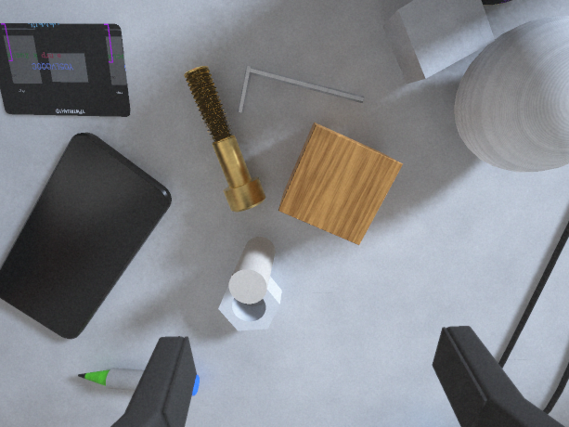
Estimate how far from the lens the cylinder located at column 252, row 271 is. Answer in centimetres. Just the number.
19.7

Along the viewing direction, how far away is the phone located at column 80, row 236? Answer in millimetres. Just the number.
249

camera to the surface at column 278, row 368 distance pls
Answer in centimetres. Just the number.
28.0

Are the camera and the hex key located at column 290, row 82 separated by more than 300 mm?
Nope

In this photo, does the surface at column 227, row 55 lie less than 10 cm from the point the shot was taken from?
Nope

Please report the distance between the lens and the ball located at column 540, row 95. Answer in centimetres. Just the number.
14.9

